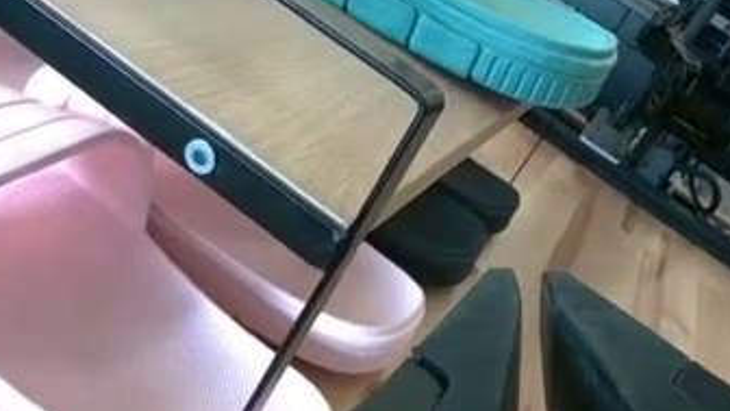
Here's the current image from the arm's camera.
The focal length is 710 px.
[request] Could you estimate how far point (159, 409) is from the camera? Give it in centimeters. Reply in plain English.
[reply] The estimated depth of point (159, 409) from the camera is 23.8cm.
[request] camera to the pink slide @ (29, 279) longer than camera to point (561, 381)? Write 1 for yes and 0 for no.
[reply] 1
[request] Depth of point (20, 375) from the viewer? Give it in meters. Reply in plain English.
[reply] Point (20, 375) appears at a camera distance of 0.230m.
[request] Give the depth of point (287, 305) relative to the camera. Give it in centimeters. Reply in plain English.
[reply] Point (287, 305) has a depth from the camera of 28.7cm.
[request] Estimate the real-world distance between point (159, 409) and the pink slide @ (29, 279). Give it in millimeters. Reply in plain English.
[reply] From point (159, 409) to the pink slide @ (29, 279) it is 65mm.
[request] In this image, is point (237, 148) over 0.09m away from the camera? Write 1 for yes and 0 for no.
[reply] 1
